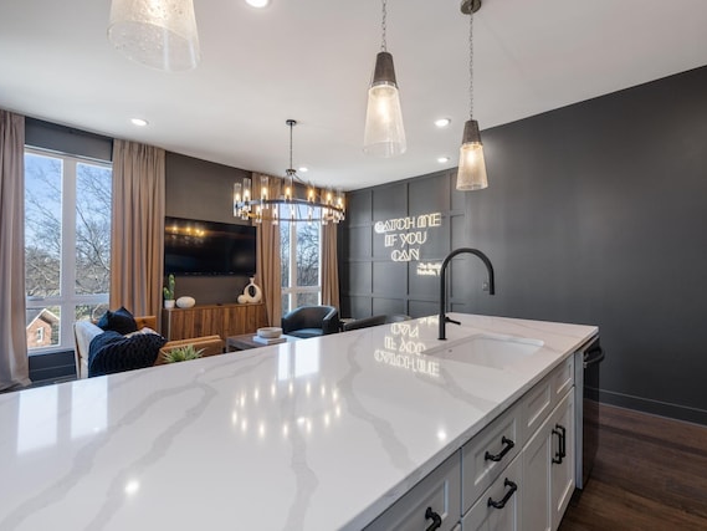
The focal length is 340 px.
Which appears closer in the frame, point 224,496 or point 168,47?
point 224,496

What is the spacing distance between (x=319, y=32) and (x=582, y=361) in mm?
2610

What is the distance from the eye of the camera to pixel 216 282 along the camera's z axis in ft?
17.3

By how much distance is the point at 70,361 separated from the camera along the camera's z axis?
4075 mm

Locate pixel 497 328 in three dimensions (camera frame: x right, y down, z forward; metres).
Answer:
(0.87, 0.38, 2.04)

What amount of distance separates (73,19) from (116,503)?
2.97 metres

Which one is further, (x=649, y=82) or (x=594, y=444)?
(x=649, y=82)

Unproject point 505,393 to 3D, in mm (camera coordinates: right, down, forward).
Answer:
(447, 376, 1000)

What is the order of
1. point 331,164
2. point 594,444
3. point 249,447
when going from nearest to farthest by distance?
point 249,447, point 594,444, point 331,164

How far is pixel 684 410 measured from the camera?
2.69 m

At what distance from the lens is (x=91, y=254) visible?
422 centimetres

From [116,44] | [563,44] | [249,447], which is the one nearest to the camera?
[249,447]

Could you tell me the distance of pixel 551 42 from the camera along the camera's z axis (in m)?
2.40

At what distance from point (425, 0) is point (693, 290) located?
9.73 feet

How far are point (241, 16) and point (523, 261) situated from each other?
3.22 metres

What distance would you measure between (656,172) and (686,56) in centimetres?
85

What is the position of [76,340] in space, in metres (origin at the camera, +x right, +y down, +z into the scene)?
(-2.71, 0.73, 3.47)

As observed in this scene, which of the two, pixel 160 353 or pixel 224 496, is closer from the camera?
pixel 224 496

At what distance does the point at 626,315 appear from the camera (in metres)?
2.96

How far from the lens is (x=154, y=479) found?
59 cm

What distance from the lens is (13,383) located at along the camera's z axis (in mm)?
3586

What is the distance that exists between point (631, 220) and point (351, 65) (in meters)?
2.74

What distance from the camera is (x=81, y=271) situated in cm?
415
